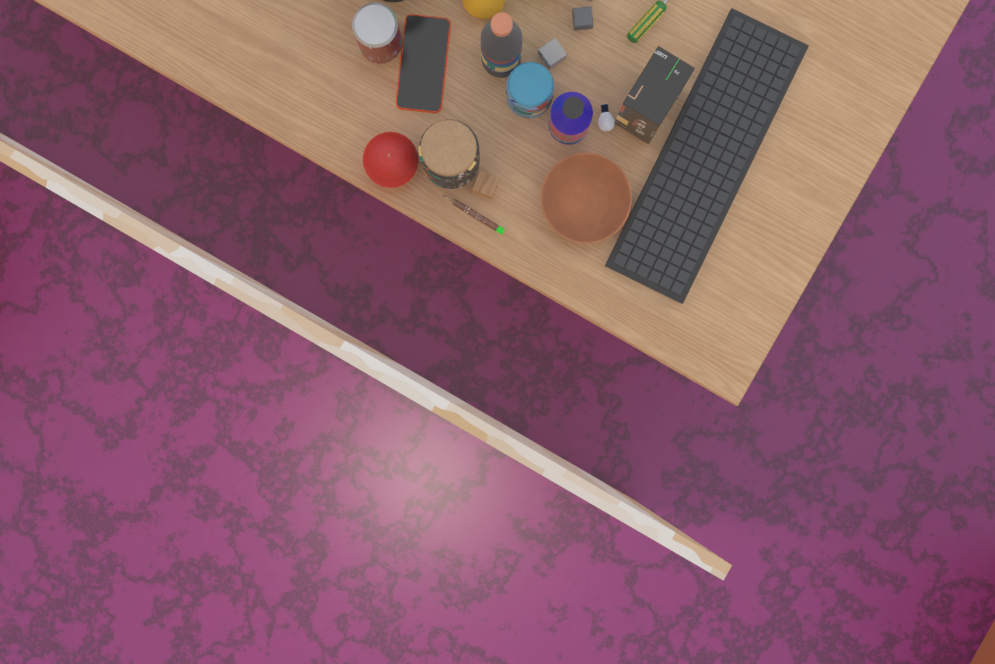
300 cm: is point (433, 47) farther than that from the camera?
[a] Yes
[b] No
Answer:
b
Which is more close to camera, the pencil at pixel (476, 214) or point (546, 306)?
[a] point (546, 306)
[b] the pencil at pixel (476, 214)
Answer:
b
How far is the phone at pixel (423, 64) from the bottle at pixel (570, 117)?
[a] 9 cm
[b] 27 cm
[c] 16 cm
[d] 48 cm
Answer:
b
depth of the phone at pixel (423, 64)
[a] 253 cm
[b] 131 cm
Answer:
a
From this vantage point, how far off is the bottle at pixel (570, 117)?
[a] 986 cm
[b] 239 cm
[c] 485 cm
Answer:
b
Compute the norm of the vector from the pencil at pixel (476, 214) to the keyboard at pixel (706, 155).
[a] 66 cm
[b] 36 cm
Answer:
b
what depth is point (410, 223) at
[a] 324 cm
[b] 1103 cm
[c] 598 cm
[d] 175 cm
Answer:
a
